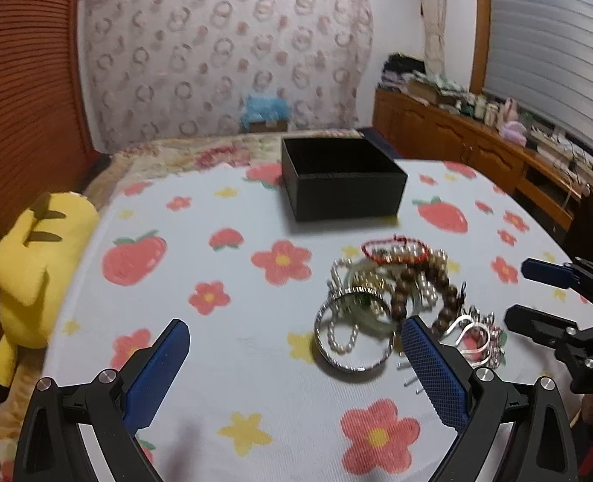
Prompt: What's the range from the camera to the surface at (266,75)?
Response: 1.79 meters, roughly.

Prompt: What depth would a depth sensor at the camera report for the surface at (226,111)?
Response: The camera is 1.88 meters from the surface at (226,111).

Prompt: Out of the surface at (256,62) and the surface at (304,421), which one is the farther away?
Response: The more distant is the surface at (256,62).

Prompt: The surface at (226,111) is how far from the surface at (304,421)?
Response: approx 2.17 meters

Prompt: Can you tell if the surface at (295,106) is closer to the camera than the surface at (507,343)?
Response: no

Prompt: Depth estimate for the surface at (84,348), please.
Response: The depth is 0.15 meters.

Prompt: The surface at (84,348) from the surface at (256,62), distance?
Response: approx 2.14 meters

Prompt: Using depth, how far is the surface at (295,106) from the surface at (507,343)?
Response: Approximately 2.19 meters.

